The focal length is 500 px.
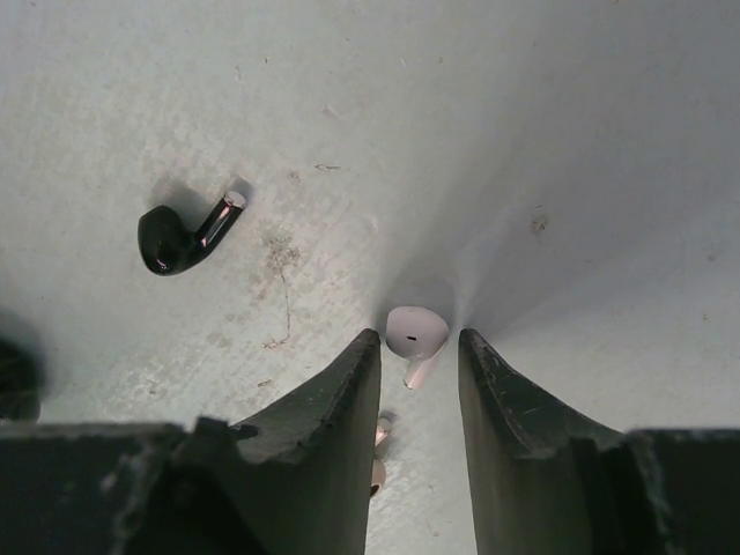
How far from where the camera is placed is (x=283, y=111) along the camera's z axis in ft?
0.396

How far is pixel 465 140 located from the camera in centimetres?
11.7

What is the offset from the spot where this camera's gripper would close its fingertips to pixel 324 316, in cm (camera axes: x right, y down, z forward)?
(-2.8, -0.6, 0.4)

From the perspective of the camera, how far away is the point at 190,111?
0.409ft

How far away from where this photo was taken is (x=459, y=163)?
0.394 feet

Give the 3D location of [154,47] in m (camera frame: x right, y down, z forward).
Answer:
(-0.049, -0.052, 0.118)

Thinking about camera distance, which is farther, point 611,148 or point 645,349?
point 645,349

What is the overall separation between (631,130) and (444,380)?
0.299 feet

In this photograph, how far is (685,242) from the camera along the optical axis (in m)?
0.121

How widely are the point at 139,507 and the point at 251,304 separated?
0.402 feet

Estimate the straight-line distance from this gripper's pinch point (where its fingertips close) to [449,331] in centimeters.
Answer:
1.0

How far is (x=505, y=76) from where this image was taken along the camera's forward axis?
10.8 cm

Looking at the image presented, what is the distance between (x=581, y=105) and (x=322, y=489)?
96 millimetres

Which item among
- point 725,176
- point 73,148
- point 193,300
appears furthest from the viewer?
point 193,300

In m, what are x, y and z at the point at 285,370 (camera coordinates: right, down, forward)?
(-0.027, 0.031, 0.167)

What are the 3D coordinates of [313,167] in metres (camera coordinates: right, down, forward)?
(-0.014, -0.028, 0.127)

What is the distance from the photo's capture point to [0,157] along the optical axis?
5.52 inches

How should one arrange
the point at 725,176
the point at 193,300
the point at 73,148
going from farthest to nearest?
the point at 193,300
the point at 73,148
the point at 725,176

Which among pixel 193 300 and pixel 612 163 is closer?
pixel 612 163

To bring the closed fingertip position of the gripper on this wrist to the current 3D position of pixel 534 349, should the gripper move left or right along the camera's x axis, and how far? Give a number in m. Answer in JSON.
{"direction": "right", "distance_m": 0.036}

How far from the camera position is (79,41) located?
0.120 meters

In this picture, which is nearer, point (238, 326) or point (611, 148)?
point (611, 148)

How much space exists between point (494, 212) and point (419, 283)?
3.0cm

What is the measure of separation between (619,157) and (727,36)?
3.2 centimetres

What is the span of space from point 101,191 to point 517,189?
110 millimetres

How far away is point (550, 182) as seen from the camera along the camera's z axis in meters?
0.119

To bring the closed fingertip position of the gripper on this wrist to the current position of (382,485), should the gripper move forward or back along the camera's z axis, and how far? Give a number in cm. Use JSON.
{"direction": "forward", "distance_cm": 4.0}
